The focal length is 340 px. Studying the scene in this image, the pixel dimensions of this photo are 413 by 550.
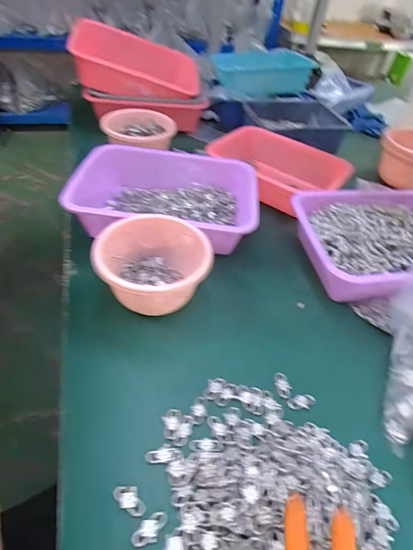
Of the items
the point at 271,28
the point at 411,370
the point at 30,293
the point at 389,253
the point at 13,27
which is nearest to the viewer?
the point at 411,370

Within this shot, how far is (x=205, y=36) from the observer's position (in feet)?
7.180

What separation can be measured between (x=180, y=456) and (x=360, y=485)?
0.596ft

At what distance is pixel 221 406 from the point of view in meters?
0.395

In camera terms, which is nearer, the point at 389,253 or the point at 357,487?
the point at 357,487

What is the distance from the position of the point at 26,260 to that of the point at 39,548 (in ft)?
4.248

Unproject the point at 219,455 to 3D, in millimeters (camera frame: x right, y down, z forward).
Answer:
(13, 185, 347)

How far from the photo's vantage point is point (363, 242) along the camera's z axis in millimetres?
524

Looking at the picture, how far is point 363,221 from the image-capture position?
1.789 ft

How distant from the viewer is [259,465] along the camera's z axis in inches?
13.06

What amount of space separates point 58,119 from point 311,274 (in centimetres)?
209.0

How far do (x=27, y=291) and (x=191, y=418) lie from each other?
1.248 m

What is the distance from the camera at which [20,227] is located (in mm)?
1640

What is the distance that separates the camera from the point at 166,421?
37.4 cm

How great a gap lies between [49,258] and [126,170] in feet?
3.449

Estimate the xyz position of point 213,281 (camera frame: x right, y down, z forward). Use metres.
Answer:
(0.011, 0.010, 0.532)

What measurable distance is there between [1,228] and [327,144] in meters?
1.496

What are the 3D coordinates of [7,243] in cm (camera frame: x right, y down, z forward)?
(-92.3, -14.8, 157.8)

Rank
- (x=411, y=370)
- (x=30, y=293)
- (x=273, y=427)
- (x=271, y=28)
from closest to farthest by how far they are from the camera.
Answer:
1. (x=273, y=427)
2. (x=411, y=370)
3. (x=30, y=293)
4. (x=271, y=28)

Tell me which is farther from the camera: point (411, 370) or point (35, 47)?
point (35, 47)

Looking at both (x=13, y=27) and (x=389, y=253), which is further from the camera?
(x=13, y=27)

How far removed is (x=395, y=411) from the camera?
397 mm

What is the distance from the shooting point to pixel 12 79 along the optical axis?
6.488ft
